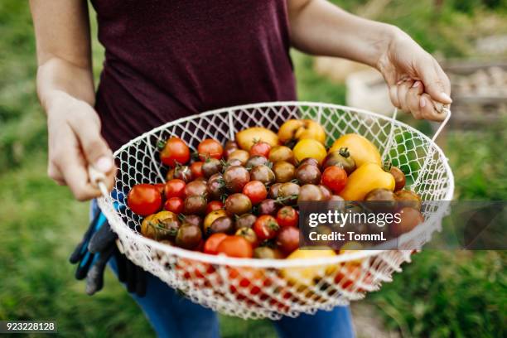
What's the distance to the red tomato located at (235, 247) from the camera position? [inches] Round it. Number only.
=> 28
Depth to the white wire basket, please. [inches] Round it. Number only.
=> 27
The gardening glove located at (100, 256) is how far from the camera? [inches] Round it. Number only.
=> 35
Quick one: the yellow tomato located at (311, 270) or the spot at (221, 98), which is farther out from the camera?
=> spot at (221, 98)
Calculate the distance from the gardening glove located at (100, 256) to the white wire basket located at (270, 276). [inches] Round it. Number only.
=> 12
